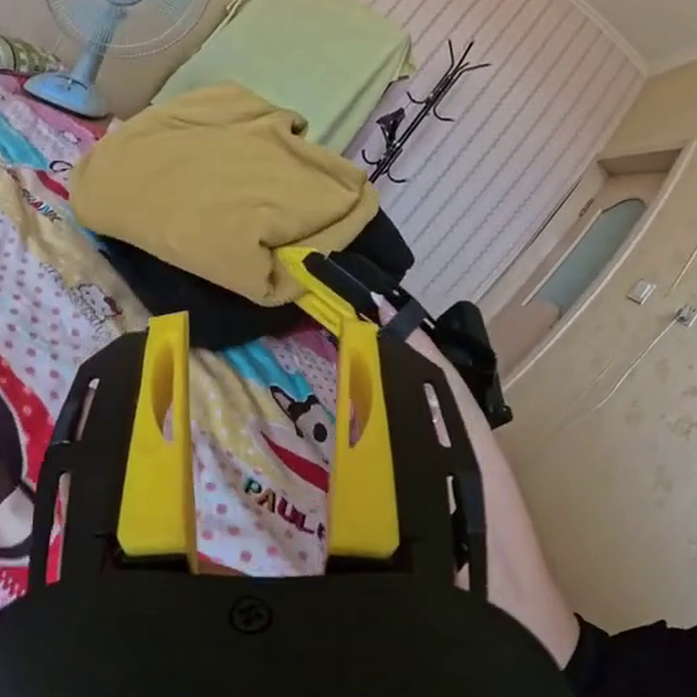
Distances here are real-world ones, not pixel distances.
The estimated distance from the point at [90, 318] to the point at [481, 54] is 282 cm.
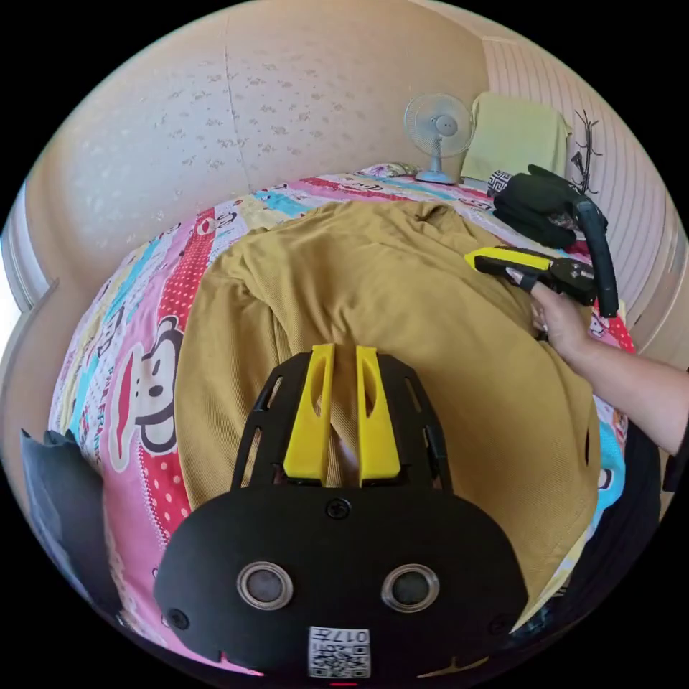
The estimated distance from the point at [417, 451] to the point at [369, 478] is 2 cm.
